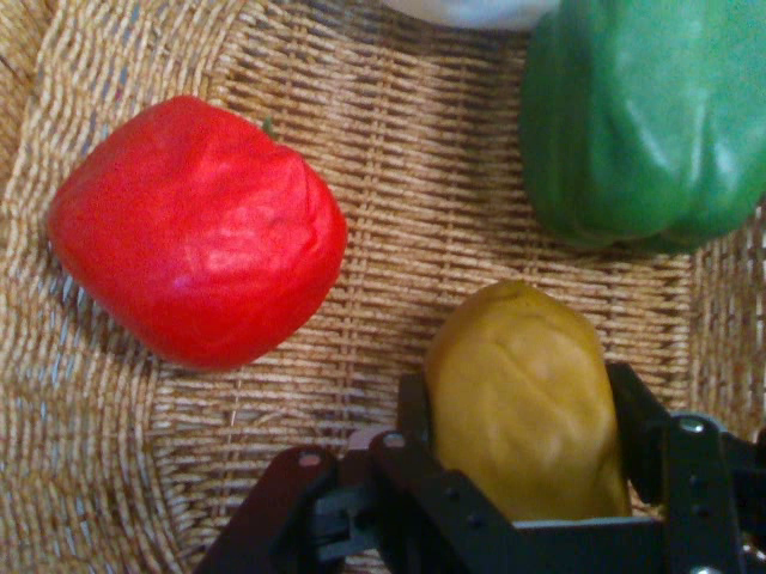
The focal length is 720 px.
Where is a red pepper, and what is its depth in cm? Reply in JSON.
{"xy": [198, 233], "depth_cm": 18.1}
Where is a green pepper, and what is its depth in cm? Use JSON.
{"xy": [646, 114], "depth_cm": 19.7}
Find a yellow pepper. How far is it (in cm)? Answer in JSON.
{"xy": [527, 402], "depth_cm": 15.8}
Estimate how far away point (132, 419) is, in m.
0.224
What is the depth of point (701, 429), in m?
0.130
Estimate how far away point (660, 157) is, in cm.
19.7
